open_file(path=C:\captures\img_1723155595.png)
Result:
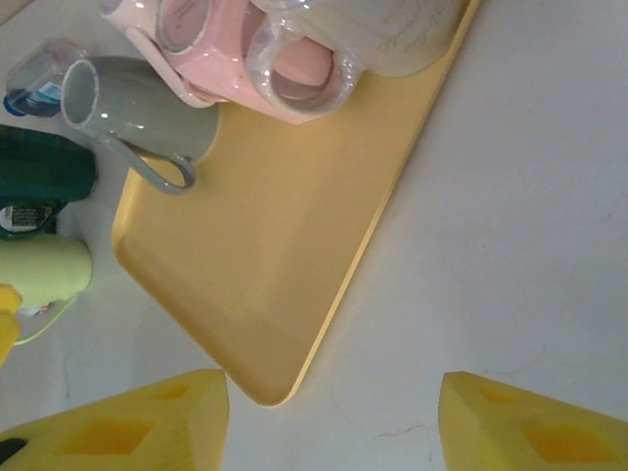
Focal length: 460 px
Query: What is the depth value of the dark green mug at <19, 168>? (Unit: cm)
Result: 44.5
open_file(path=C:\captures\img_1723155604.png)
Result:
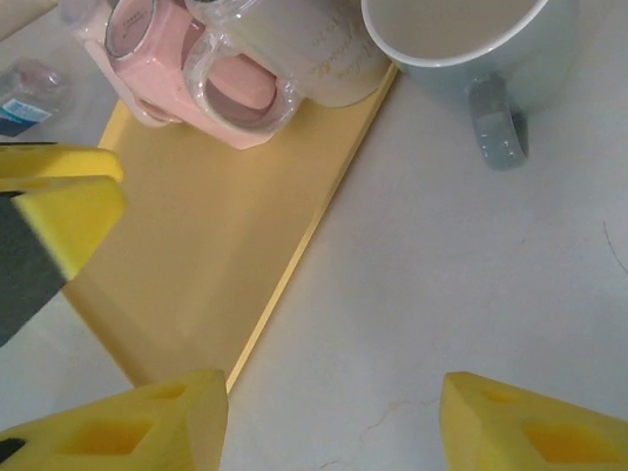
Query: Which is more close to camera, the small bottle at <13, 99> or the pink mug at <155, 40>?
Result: pink mug
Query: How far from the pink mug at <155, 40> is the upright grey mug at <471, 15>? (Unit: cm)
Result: 17.2
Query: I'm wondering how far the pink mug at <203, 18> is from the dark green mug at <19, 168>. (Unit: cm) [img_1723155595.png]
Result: 30.3
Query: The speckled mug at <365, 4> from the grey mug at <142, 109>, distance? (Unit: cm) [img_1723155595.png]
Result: 20.4
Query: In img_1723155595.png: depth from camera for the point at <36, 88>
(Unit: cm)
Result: 49.7
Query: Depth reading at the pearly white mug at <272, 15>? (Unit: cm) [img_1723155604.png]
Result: 22.5
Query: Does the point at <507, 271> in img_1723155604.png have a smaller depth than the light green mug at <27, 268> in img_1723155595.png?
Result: yes
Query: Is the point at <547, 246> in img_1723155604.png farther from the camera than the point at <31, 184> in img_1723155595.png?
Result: no
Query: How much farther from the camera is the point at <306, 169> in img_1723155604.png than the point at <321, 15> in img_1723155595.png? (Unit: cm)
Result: 10.3
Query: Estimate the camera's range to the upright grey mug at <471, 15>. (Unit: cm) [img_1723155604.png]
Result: 17.7
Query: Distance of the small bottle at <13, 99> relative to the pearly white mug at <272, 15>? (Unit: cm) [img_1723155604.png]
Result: 40.2
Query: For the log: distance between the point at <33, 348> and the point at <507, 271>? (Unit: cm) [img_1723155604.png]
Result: 47.1
